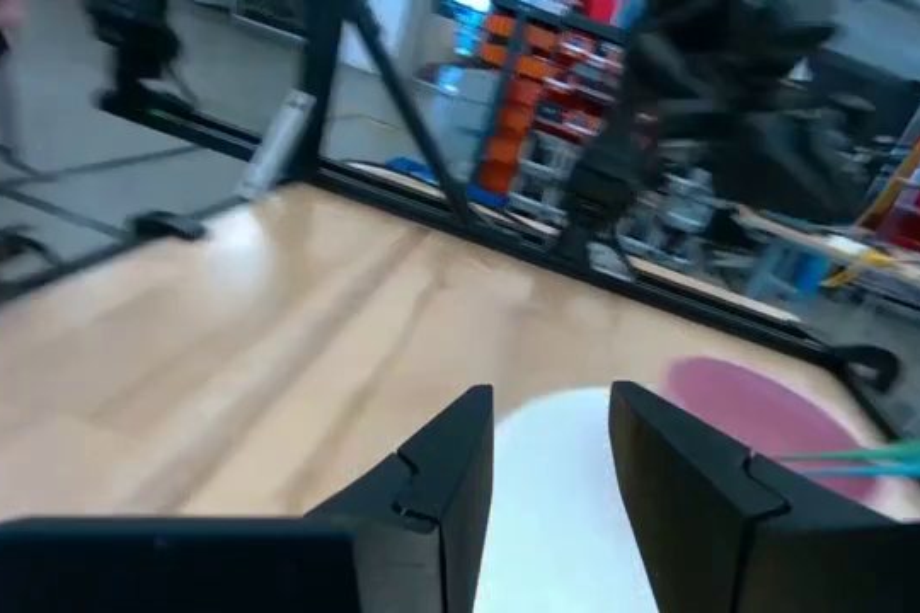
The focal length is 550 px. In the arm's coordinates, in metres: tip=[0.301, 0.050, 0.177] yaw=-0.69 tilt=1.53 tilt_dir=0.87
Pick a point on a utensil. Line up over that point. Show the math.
Utensil: at (886, 458)
Where the gripper would land: below the image
Offset right in the image ≈ 0.277 m
Offset up in the image ≈ 0.191 m
Image right, in the arm's axes = (cos(yaw), sin(yaw)) = (cos(-0.69), sin(-0.69)) = (0.771, -0.637)
Image up, in the arm's axes = (-sin(yaw), cos(yaw)) = (0.637, 0.771)
Move = offset right × image right + offset up × image up = 0.277 × (0.771, -0.637) + 0.191 × (0.637, 0.771) = (0.335, -0.029) m
Target = tip + move = (0.301, 0.050) + (0.335, -0.029) = (0.636, 0.021) m
Length of the move = √(0.335² + (-0.029)²) = 0.336 m
Lined up before moving (within 0.02 m)? 0.336 ≥ 0.02, so no
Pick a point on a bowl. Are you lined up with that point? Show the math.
Bowl: at (767, 406)
Where the gripper would land: below the image
Offset right in the image ≈ 0.246 m
Offset up in the image ≈ 0.274 m
Image right, in the arm's axes = (cos(yaw), sin(yaw)) = (cos(-0.69), sin(-0.69)) = (0.771, -0.637)
Image up, in the arm's axes = (-sin(yaw), cos(yaw)) = (0.637, 0.771)
Move = offset right × image right + offset up × image up = 0.246 × (0.771, -0.637) + 0.274 × (0.637, 0.771) = (0.364, 0.055) m
Target = tip + move = (0.301, 0.050) + (0.364, 0.055) = (0.665, 0.105) m
Length of the move = √(0.364² + 0.055²) = 0.368 m
Lined up (within 0.02 m)? 0.368 ≥ 0.02, so no
